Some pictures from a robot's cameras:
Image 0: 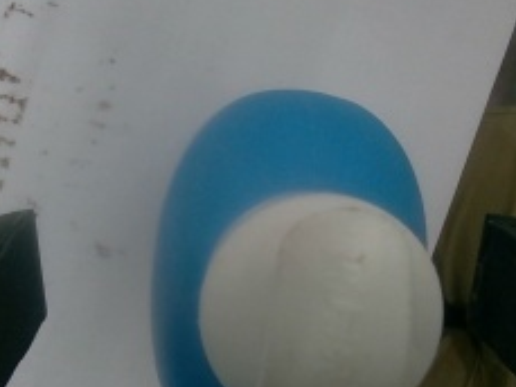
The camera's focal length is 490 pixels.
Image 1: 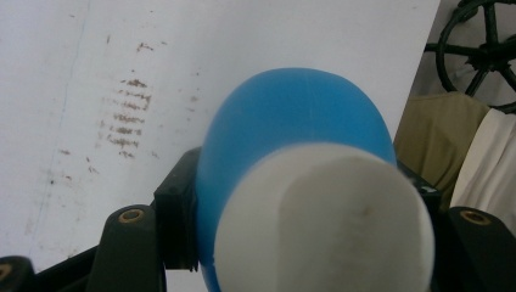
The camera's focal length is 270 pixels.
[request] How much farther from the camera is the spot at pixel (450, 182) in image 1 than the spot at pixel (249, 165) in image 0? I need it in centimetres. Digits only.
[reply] 26.0
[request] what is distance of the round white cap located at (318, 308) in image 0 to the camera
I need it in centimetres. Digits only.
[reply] 6.3
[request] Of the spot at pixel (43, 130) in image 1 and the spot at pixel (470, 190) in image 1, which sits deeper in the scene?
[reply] spot at pixel (470, 190) in image 1
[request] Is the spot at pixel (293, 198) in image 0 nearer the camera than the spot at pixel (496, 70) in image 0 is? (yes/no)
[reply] Yes
